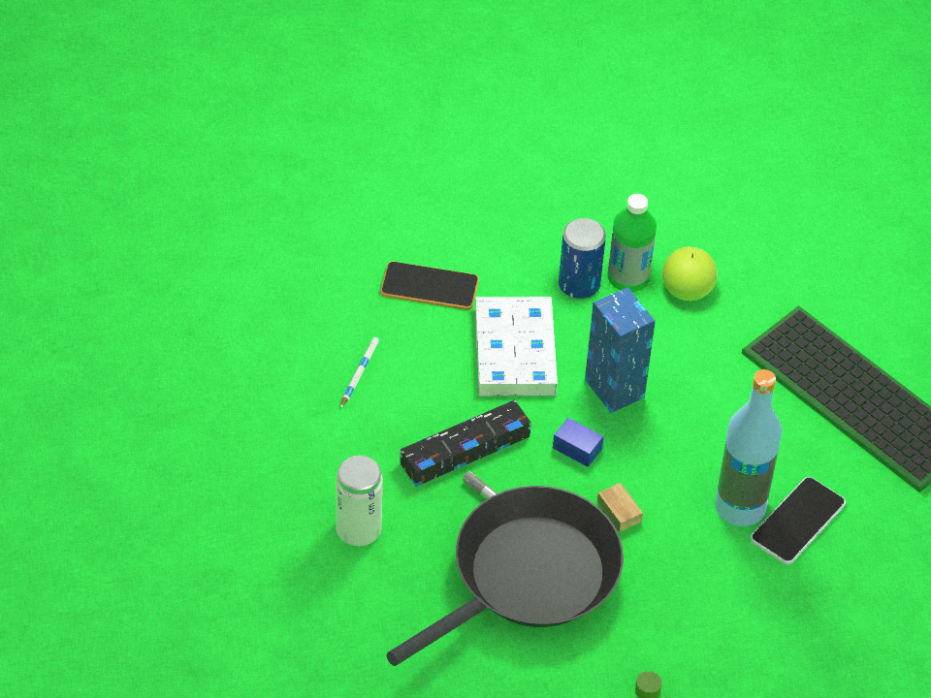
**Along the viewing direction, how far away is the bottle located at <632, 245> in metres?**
approx. 4.28 meters

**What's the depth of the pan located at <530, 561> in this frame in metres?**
approx. 4.03 meters

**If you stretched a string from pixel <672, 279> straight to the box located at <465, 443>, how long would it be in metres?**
approx. 0.45 meters

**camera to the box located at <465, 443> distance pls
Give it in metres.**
approx. 4.12 meters

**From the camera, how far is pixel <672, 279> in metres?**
approx. 4.31 meters

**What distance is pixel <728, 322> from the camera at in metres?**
approx. 4.33 meters

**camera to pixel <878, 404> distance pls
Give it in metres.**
approx. 4.22 meters

